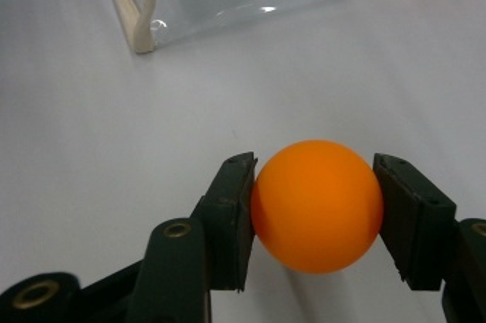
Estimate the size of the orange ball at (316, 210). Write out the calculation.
Actual size ≈ 3.2 cm
Endpoints: (316, 140), (316, 272)
Apparent size = 272 - 140 = 132 px
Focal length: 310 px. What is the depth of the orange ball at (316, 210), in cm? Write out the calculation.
Depth = focal length × actual size / apparent size = 310 × 3.2 / 132 = 7.5 cm
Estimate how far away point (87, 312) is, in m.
0.05
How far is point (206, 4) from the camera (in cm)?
17.9
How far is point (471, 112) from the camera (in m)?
0.16
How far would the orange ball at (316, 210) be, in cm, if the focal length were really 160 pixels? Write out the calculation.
Depth = focal length × actual size / apparent size = 160 × 3.2 / 132 = 3.9 cm
